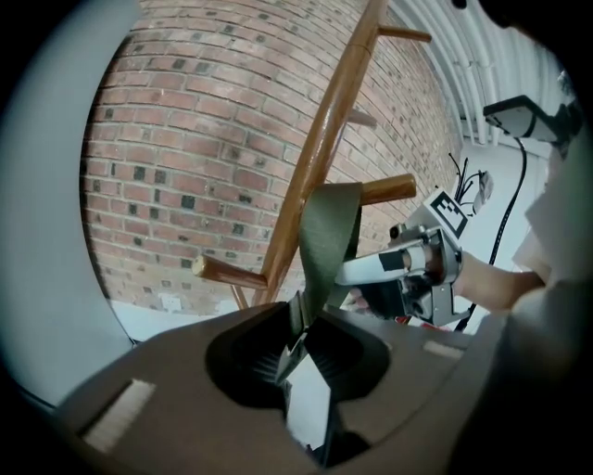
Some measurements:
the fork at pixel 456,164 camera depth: No fork in view
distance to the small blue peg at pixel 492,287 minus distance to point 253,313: No small blue peg in view
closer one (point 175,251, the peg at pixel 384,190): The peg at pixel 384,190
